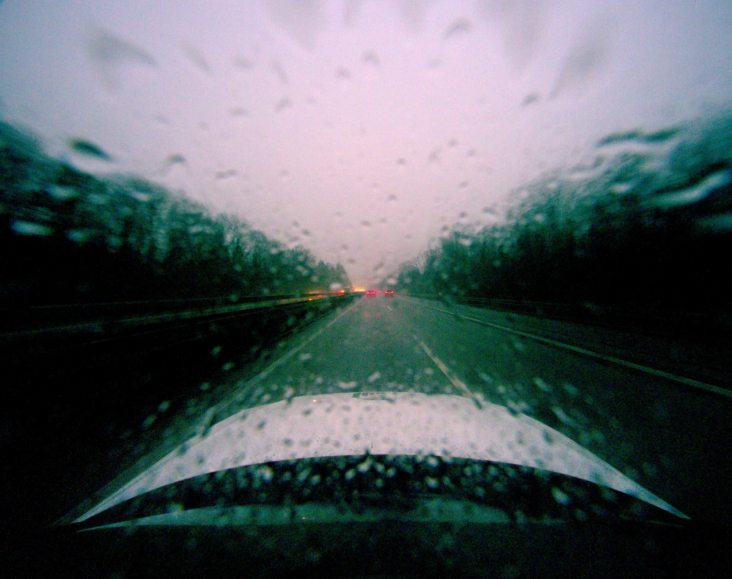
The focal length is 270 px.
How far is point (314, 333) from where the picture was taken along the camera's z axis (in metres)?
9.63

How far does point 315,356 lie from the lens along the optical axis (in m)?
6.42

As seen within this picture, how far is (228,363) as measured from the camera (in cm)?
562

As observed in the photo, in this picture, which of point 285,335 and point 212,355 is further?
point 285,335

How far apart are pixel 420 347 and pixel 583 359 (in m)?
3.50

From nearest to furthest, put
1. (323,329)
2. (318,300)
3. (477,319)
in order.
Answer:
1. (323,329)
2. (477,319)
3. (318,300)

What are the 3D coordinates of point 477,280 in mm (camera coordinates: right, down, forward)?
(15588, -1093, 40133)

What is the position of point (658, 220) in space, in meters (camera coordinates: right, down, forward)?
(22.38, -5.16, 21.30)

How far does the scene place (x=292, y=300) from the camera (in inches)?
581

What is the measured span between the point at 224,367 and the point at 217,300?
2353mm

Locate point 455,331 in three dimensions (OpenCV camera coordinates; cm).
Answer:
(304, 154, 987)

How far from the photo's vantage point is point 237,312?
897cm

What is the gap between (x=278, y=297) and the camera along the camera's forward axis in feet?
38.5

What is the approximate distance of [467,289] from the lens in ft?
133

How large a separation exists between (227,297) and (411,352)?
5.29m

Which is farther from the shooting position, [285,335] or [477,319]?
[477,319]

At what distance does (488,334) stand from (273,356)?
6.55 metres

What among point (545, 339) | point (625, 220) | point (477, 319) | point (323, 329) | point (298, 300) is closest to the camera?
point (545, 339)

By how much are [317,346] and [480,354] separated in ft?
13.7

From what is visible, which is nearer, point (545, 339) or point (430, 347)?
point (430, 347)

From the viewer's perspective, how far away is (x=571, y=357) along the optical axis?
606 centimetres

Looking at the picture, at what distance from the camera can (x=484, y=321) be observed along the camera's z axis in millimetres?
12967

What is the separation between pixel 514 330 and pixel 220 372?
371 inches
